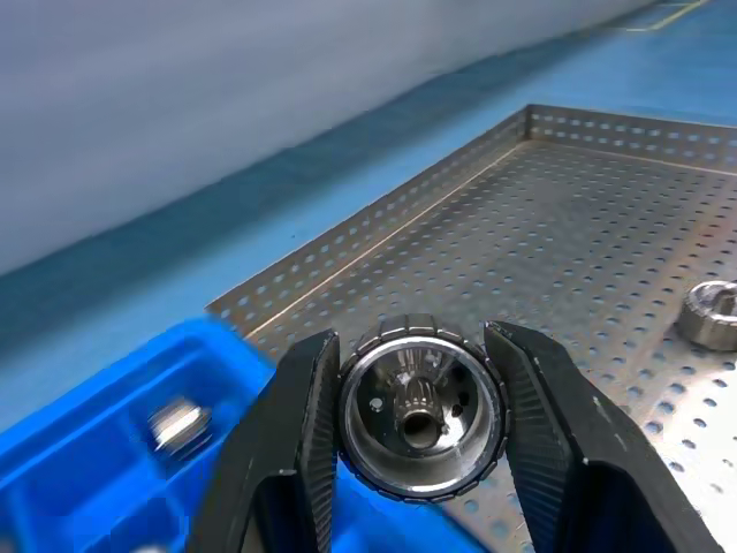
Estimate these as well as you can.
lens-to-metal roller seen at 420,403 distance: 83 millimeters
front-most of the point at 706,258, the point at 570,127: the point at 706,258
the point at 548,148 depth estimate: 514 millimeters
the point at 255,206 camera distance: 521 millimeters
range to the point at 335,404: 86 millimeters
closest between the point at 199,265 and the point at 364,365: the point at 364,365
the metal roller seen at 420,403–the point at 364,365 distance: 13 millimeters
